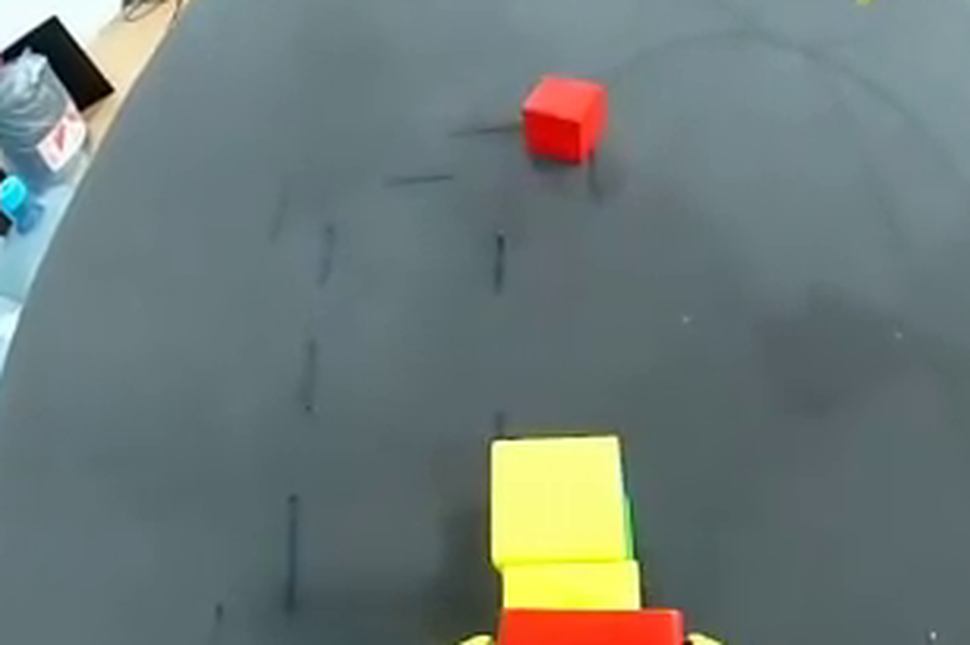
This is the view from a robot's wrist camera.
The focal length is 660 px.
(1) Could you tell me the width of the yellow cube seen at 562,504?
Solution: Approx. 0.030 meters.
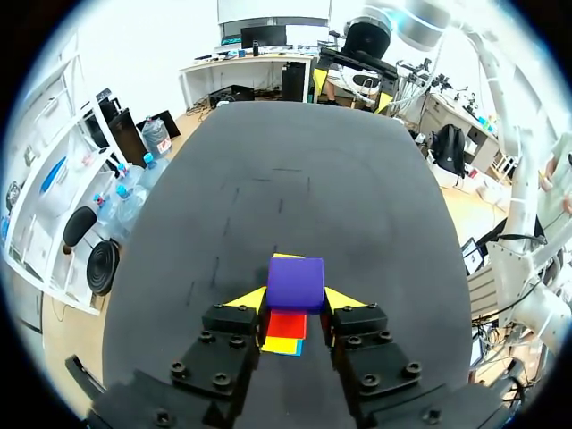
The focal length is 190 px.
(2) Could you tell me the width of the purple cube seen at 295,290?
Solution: Approx. 0.032 meters.
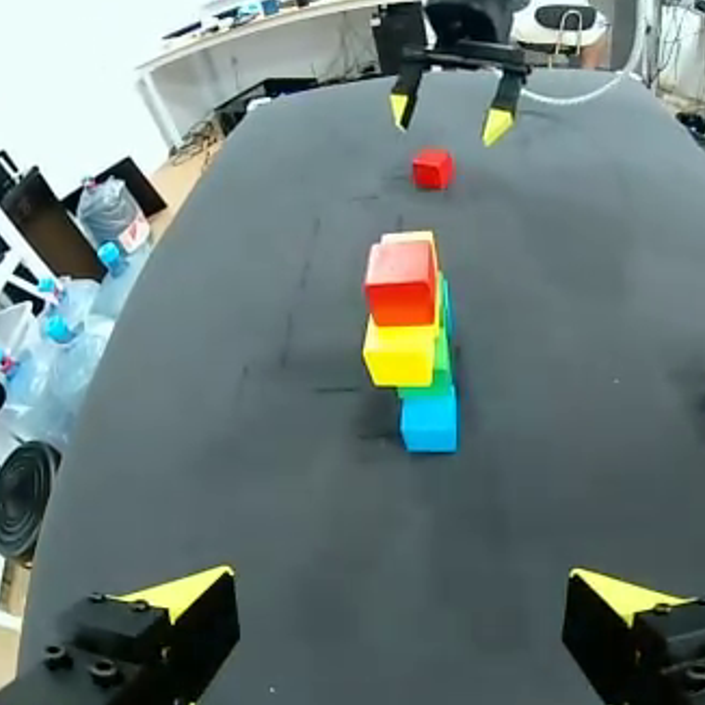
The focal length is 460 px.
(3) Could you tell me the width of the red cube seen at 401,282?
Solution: Approx. 0.031 meters.
